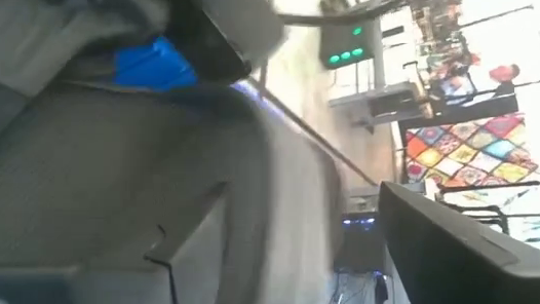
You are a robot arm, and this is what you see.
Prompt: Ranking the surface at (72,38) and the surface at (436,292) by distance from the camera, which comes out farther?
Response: The surface at (72,38)

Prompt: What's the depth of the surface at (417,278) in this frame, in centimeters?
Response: 8 cm

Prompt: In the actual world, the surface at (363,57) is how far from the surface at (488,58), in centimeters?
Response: 126 cm

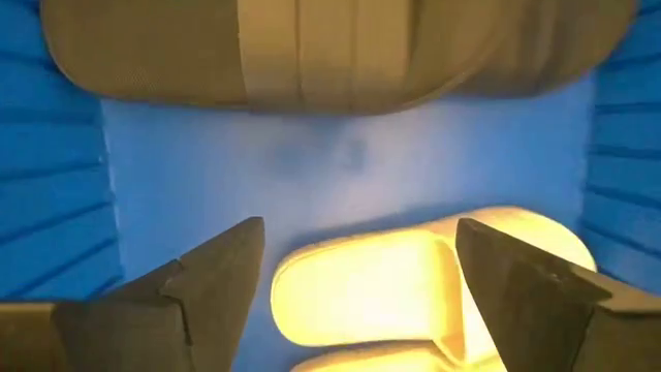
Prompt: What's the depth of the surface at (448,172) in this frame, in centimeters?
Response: 27 cm

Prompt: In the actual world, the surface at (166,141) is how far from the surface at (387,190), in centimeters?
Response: 18 cm

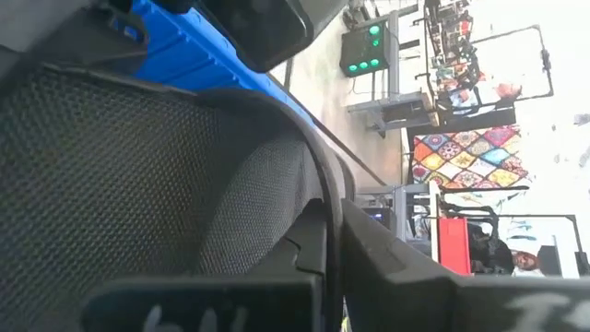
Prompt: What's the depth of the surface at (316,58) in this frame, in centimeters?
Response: 274 cm

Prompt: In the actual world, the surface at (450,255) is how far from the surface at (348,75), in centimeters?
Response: 204 cm

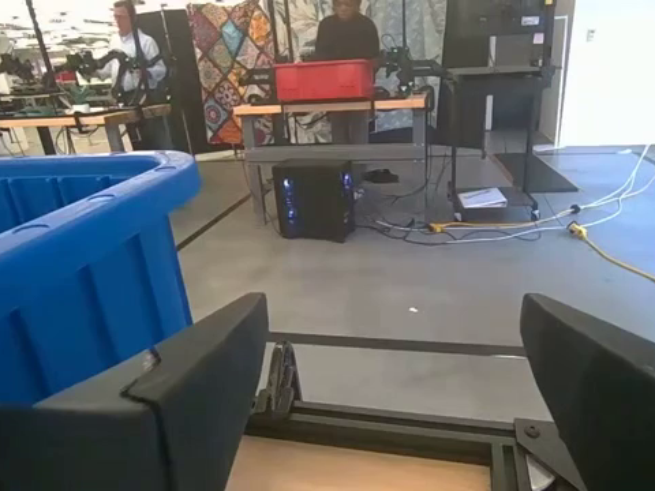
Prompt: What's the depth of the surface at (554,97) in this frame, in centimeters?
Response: 457 cm

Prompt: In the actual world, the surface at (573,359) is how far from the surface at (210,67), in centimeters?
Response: 561 cm

